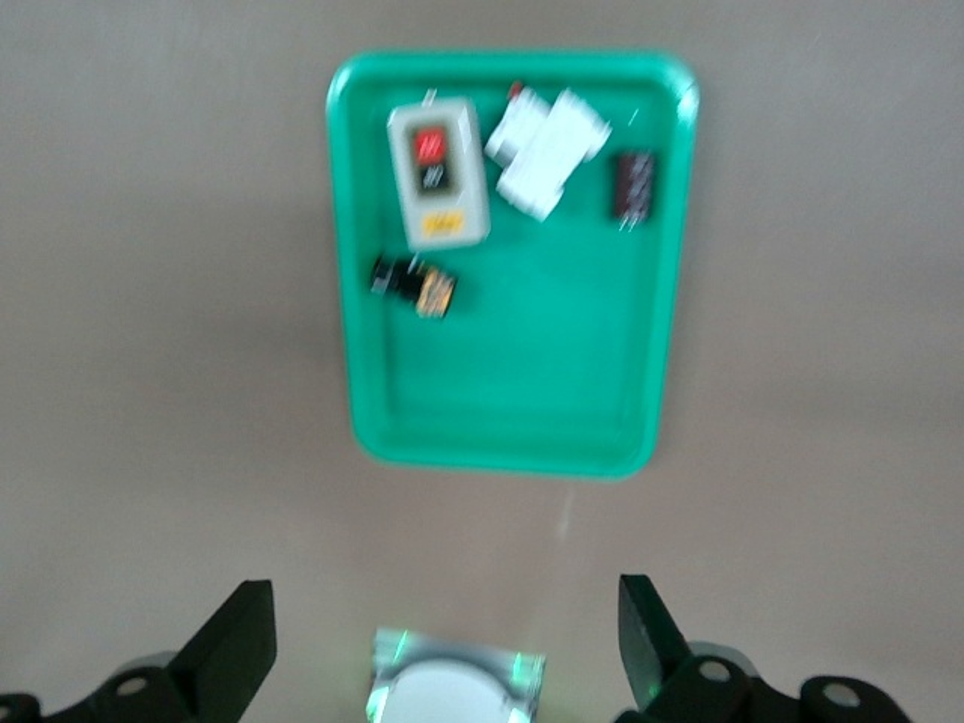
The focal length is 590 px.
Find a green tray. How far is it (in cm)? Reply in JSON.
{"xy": [539, 372], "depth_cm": 50.8}
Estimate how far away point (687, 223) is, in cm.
44.6
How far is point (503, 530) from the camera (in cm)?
57.5
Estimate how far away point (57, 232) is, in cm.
51.2
